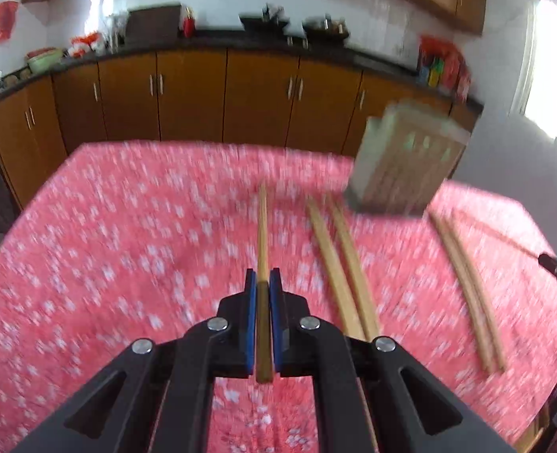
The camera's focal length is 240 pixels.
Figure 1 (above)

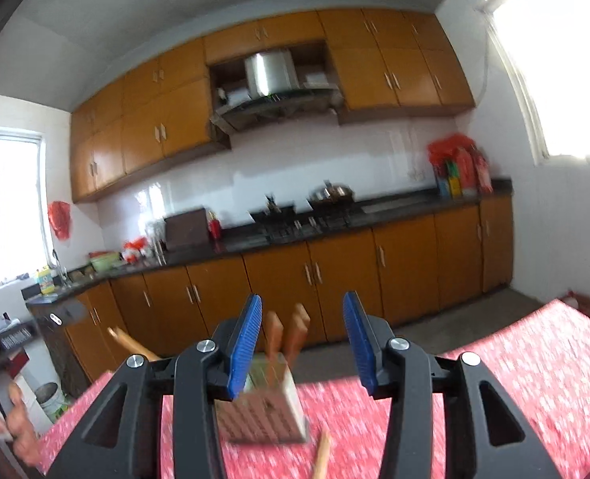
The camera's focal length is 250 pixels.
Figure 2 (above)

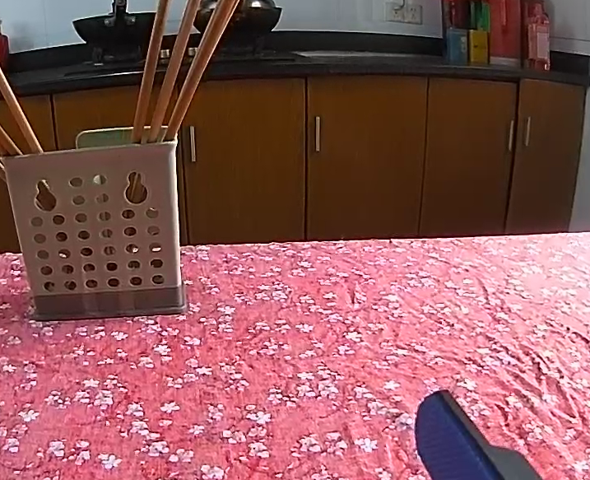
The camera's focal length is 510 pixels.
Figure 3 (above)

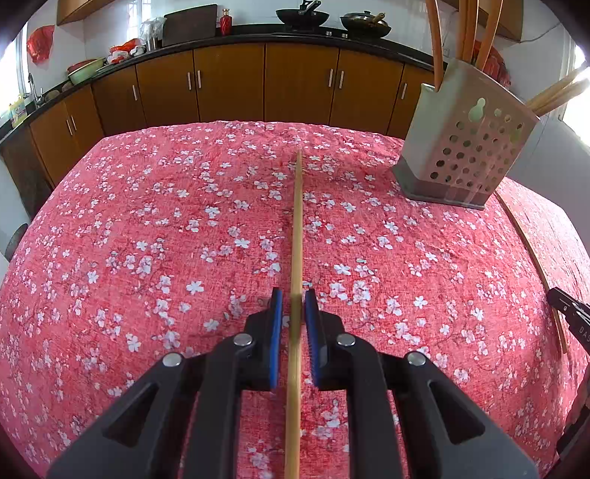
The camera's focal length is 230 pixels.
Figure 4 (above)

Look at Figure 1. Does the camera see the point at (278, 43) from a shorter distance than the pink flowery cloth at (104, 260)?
no
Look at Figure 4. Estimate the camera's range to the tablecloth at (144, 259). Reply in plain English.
Measured from the camera, the tablecloth at (144, 259) is 5.5 inches away.
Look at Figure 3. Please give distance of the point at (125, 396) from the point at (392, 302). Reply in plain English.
The actual distance between the point at (125, 396) and the point at (392, 302) is close to 9.7 inches.
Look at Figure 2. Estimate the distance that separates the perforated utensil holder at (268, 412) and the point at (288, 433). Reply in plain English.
The distance separating the perforated utensil holder at (268, 412) and the point at (288, 433) is roughly 2.3 inches.
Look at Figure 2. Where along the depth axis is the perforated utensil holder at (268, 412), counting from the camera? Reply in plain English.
The z-distance from the camera to the perforated utensil holder at (268, 412) is 10.4 inches.
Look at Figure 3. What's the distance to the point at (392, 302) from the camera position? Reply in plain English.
From the lens, the point at (392, 302) is about 17.7 inches away.
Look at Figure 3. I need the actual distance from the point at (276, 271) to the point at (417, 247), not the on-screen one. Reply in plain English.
The Euclidean distance from the point at (276, 271) to the point at (417, 247) measures 6.8 inches.
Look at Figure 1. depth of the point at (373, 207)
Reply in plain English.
The distance between the lens and the point at (373, 207) is 12.2 inches.
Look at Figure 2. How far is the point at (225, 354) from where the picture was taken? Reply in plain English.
The camera sees the point at (225, 354) at a depth of 3.0 inches.
